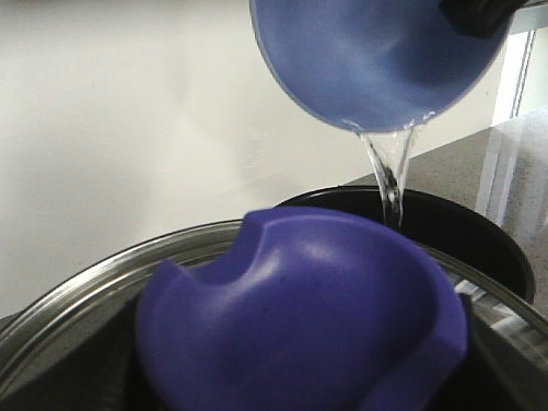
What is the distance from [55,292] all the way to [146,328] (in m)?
0.08

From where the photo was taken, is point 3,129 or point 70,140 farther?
point 70,140

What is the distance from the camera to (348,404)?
9.8 cm

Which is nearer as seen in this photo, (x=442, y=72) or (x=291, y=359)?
(x=291, y=359)

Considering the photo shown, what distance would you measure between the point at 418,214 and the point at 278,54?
0.17 m

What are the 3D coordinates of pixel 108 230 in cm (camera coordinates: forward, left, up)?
(50.5, 15.1, -2.2)

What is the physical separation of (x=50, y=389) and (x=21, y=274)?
0.43 metres

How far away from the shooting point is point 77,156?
1.489ft

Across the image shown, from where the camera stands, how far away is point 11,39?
1.267 ft

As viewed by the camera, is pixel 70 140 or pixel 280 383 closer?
pixel 280 383

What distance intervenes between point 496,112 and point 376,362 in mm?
836

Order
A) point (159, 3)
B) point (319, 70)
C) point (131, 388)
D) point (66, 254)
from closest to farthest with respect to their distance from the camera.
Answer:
point (131, 388) → point (319, 70) → point (159, 3) → point (66, 254)

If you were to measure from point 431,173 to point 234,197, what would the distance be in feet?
0.96

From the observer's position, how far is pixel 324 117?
0.939ft

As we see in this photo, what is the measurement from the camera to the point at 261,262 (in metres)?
0.11

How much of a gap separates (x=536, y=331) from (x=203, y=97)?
40.4 centimetres

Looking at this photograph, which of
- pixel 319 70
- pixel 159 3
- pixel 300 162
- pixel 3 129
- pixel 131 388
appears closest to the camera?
pixel 131 388

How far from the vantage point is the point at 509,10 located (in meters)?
0.23

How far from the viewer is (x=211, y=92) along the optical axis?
50.5 centimetres

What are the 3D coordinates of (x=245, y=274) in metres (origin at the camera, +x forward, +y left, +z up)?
(0.112, 0.006, -0.014)

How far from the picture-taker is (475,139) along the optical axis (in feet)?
2.67

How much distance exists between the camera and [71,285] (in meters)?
0.16

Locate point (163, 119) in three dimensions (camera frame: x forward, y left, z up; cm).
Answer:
(48.7, 9.9, 7.7)
